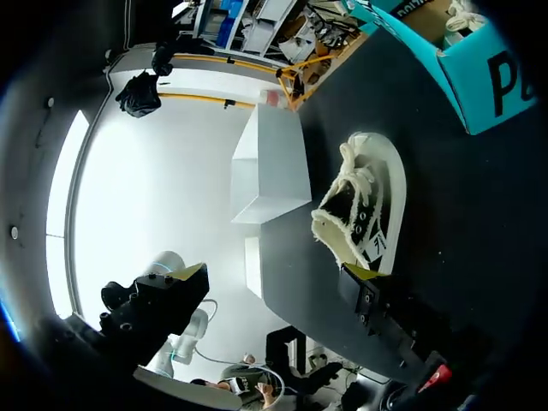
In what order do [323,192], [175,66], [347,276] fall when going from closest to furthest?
[347,276]
[323,192]
[175,66]

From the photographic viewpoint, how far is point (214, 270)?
1.479 m

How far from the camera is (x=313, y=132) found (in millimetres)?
451

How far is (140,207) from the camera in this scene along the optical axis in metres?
1.265

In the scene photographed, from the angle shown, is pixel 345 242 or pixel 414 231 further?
pixel 345 242

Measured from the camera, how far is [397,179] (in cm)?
20.6

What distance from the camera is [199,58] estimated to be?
1.252 metres

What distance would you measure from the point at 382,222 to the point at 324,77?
1.975 metres

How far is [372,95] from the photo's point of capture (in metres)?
0.262

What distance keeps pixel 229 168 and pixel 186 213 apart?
58.1cm

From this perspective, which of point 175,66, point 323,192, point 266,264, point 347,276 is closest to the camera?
point 347,276

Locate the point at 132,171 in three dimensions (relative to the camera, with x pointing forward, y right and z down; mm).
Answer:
(1257, -1324, -298)

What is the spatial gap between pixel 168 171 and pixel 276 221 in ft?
4.207

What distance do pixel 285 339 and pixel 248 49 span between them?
2.953m

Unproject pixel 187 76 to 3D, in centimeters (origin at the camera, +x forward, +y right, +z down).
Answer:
(146.7, -98.5, -142.0)

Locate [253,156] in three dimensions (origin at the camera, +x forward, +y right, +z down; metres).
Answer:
(0.755, -0.096, -0.205)

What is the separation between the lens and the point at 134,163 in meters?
1.270

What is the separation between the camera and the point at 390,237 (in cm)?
21.0

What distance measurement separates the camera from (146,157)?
4.361 ft

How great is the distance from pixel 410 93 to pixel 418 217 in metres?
0.196

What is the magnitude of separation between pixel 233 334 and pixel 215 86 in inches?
107.46

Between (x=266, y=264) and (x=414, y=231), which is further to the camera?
(x=266, y=264)

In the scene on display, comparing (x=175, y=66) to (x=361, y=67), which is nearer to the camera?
(x=361, y=67)
